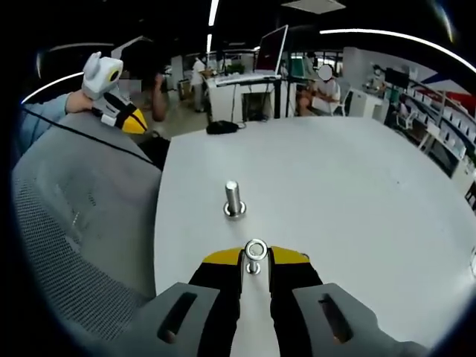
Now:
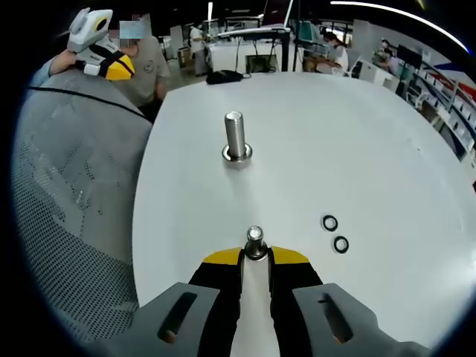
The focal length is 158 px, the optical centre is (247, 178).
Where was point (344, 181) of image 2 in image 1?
[319, 227]
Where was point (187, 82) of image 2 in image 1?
[187, 116]
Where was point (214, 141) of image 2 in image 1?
[216, 196]
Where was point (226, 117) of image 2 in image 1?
[226, 187]
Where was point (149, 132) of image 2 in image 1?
[159, 180]
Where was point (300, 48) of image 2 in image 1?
[292, 84]
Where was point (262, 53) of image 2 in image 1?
[257, 91]
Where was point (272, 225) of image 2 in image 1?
[260, 263]
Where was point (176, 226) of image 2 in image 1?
[190, 262]
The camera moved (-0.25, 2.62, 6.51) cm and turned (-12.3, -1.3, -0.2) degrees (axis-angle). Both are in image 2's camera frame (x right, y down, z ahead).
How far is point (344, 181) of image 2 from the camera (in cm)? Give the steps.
Match in image 1: (319, 227)
Lens distortion: too large to triangulate
Depth by eye ~ 17.7 cm
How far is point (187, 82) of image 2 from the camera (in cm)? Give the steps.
Match in image 1: (187, 116)
Lens distortion: too large to triangulate
Depth by eye ~ 257.9 cm
